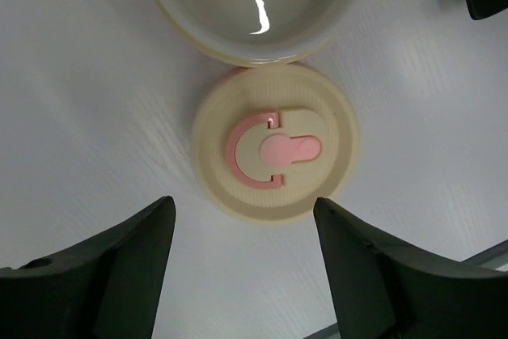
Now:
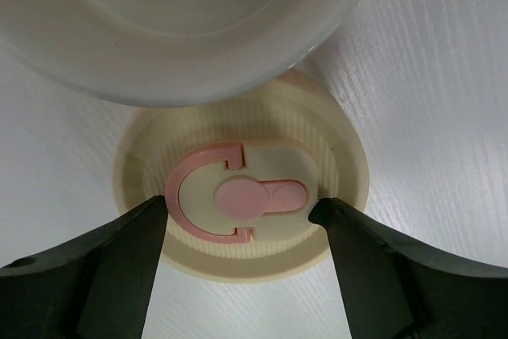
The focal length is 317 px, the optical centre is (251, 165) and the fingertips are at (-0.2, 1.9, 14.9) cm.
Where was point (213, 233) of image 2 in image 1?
[256, 180]
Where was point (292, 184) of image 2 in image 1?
[311, 138]
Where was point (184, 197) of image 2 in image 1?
[239, 151]
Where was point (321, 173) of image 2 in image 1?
[327, 133]
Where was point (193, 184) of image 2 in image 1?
[246, 139]
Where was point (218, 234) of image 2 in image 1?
[260, 181]
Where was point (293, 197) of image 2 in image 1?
[311, 148]
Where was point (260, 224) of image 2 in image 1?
[289, 171]
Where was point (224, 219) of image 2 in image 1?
[265, 167]
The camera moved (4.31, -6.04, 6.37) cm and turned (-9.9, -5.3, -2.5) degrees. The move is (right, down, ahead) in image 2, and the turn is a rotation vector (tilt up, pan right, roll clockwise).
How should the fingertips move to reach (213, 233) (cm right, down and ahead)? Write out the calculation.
Match in image 1: (256, 180)
Lens distortion: small
Without the rotation = (256, 180) rotated by (9.9, 5.3, 2.5) degrees = (286, 126)
Parallax in y = 126 - 233 = -107 px
Pixels from centre = 126 - 165 = -39 px
Depth = (focal length × move down - pixels from centre × move ahead) / parallax = (317 × (-6.04) - (-39) × 6.37) / (-107) = (-1914.68 - (-248.43)) / (-107) = -1666.25 / (-107) = 15.6 cm
Right of the camera = (x - centre x) × depth / focal length = (213 - 251) × 15.6 / 317 = -1.9 cm
Down from the camera = (y - centre y) × depth / focal length = (233 - 165) × 15.6 / 317 = 3.3 cm
From the fingertips = (right, down, depth) - fingertips = (-1.9, 3.3, 15.6) - (-0.2, 1.9, 14.9) = (-1.7, 1.4, 0.7) cm
Between the fingers? maybe
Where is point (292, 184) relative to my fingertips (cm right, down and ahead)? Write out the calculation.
Match in image 1: (311, 138)
Lens distortion: small
Without the rotation = (311, 138) rotated by (9.9, 5.3, 2.5) degrees = (347, 84)
Parallax in y = 84 - 184 = -100 px
Pixels from centre = 84 - 165 = -81 px
Depth = (focal length × move down - pixels from centre × move ahead) / parallax = (317 × (-6.04) - (-81) × 6.37) / (-100) = (-1914.68 - (-515.97)) / (-100) = -1398.71 / (-100) = 14.0 cm
Right of the camera = (x - centre x) × depth / focal length = (292 - 251) × 14.0 / 317 = 1.8 cm
Down from the camera = (y - centre y) × depth / focal length = (184 - 165) × 14.0 / 317 = 0.8 cm
From the fingertips = (right, down, depth) - fingertips = (1.8, 0.8, 14.0) - (-0.2, 1.9, 14.9) = (2.0, -1.1, -0.9) cm
Between the fingers? maybe
